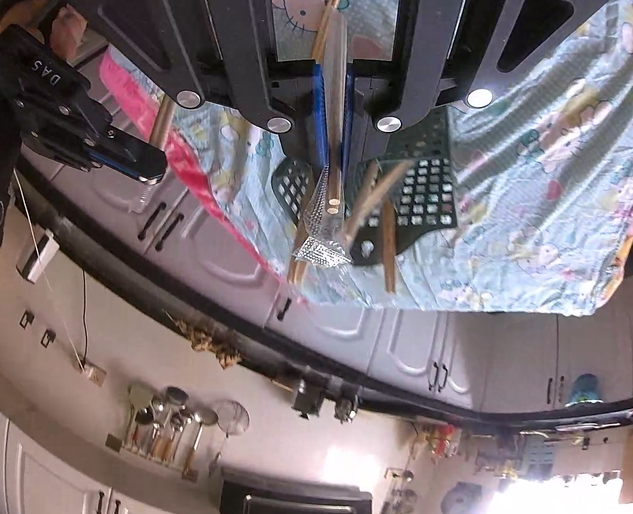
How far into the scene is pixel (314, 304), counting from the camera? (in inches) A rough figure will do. around 35 inches
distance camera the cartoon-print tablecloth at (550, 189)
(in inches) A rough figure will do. around 10 inches
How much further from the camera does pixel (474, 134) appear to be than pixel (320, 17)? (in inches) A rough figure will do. around 2 inches
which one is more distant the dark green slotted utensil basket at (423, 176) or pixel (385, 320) pixel (385, 320)
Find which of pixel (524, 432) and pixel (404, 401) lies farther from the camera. pixel (524, 432)
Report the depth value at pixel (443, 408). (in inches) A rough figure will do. around 41 inches
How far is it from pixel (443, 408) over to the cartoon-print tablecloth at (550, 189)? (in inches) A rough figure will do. around 43 inches
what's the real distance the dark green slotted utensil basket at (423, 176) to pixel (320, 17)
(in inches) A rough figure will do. around 8 inches
